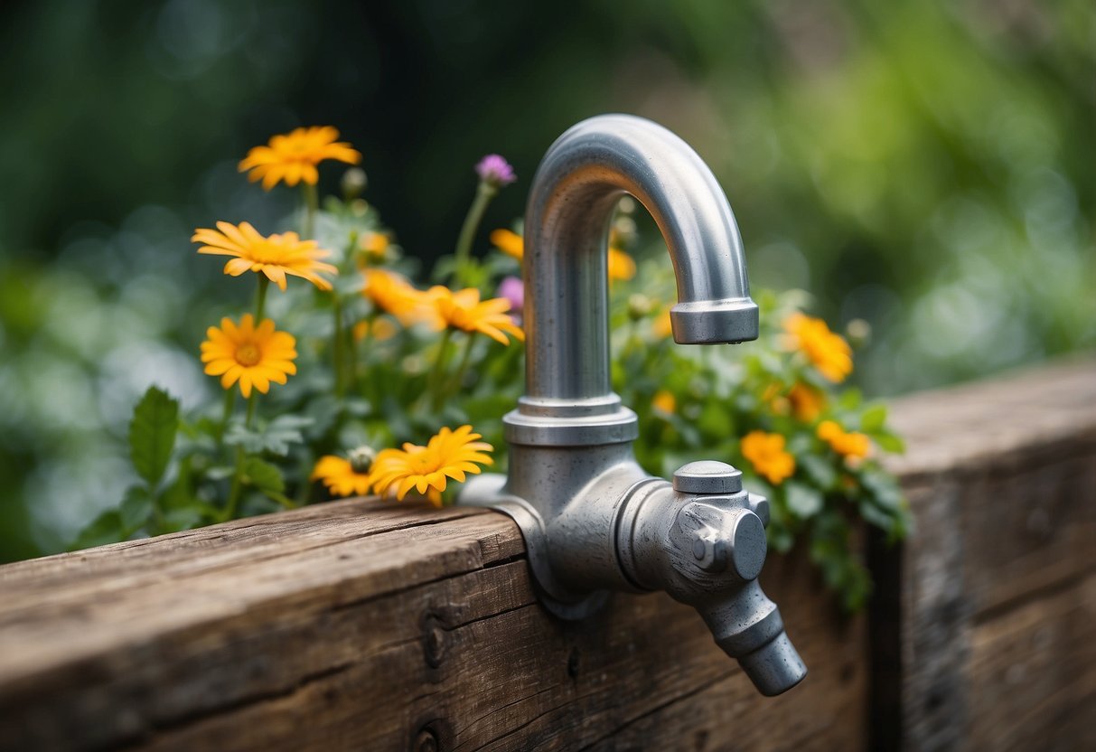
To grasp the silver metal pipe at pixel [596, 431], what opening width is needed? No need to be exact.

0.10 m

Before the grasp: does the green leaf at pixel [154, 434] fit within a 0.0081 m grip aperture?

No

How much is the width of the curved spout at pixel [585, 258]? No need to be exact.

0.09 m

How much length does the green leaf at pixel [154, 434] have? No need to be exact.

0.04 m

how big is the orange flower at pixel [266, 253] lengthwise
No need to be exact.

0.06 m

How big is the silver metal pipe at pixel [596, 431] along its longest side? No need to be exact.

0.23 m

